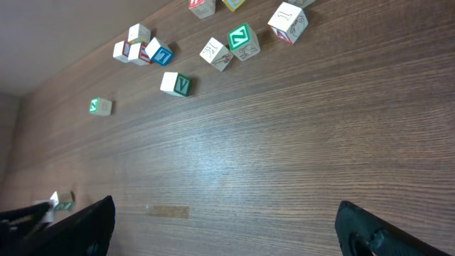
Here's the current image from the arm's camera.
How far forward, along the gripper's axis, is the cream cube at pixel (288, 22) from the tips of the jaws?
Around 8.4 in.

How far do the fingertips need to slide left or right to match up with the cream cube at pixel (288, 22)?
2.7 in right.

The cream cube at pixel (288, 22): does the gripper go up or down in its camera picture to point straight at it?
Up.

